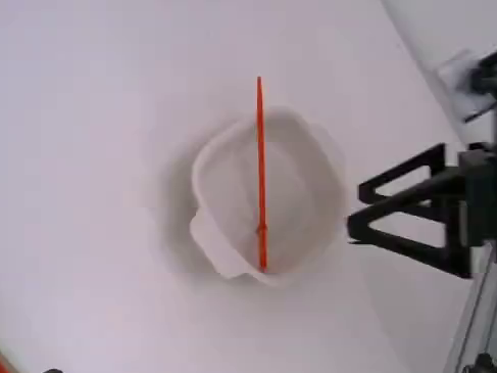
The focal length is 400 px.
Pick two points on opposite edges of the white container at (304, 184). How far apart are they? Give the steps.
Actual size ≈ 14.5 cm
Opposite edges: (216, 136), (314, 258)
Apparent size = √((314 - 216)² + (258 - 136)²) = 156 px
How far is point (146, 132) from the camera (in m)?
0.352
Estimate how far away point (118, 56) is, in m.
0.356
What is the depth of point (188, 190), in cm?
36.3
